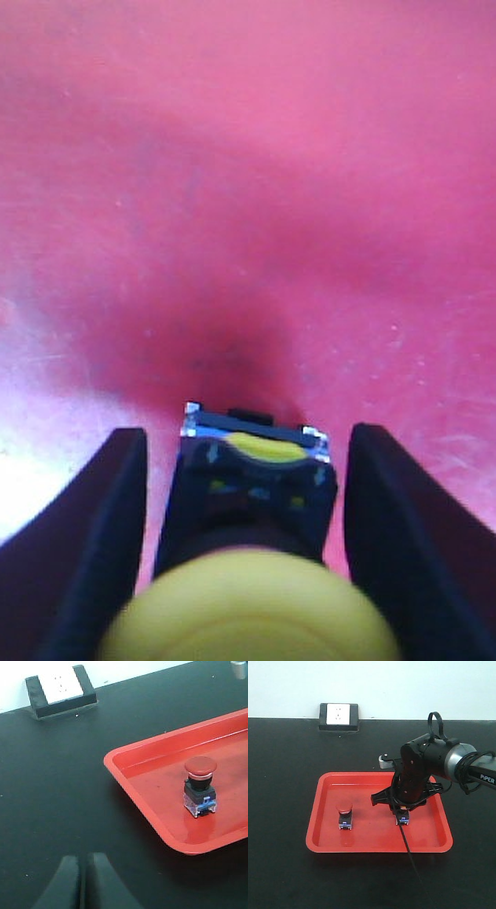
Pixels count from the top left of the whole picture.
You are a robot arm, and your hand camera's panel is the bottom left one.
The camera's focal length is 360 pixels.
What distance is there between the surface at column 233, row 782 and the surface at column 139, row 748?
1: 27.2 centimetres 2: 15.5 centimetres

2

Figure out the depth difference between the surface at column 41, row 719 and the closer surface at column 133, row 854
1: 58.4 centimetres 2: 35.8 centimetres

2

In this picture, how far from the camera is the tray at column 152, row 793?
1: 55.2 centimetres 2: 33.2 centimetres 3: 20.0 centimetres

1

